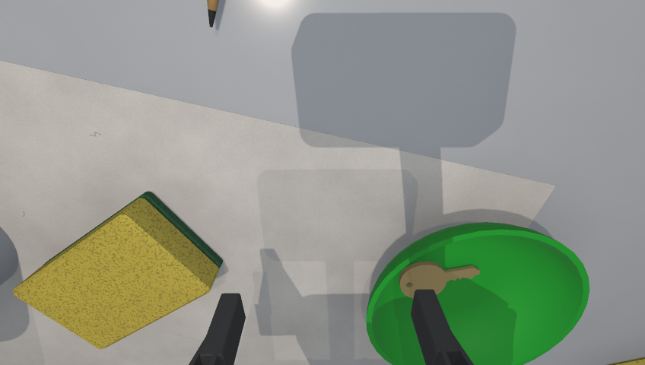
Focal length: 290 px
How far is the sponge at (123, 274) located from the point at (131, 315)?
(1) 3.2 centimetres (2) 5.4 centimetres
(1)
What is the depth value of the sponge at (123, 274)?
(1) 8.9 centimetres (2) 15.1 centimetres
(2)
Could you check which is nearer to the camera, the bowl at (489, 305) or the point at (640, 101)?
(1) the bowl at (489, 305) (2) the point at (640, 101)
(2)
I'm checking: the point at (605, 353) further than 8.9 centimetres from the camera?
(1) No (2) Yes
(2)
